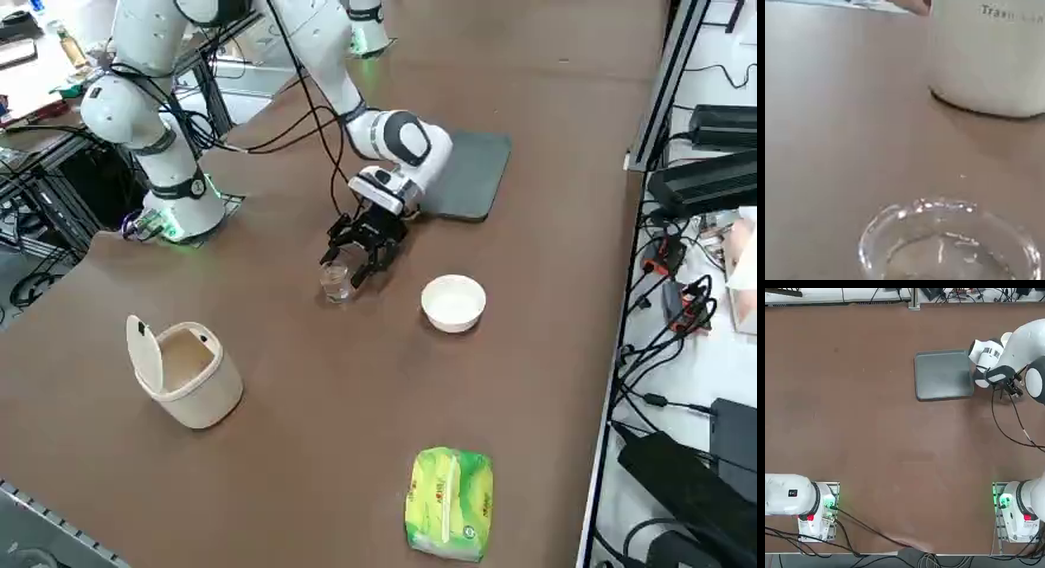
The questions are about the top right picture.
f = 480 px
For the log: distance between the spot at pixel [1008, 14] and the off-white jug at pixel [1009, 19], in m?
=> roughly 0.004 metres
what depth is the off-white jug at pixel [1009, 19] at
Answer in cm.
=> roughly 36.0 centimetres
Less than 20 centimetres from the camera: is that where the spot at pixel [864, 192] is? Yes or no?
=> no
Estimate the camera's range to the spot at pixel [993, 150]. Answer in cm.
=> roughly 35.8 centimetres
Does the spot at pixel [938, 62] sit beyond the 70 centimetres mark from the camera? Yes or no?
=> no
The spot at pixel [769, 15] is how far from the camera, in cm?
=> roughly 60.4 centimetres
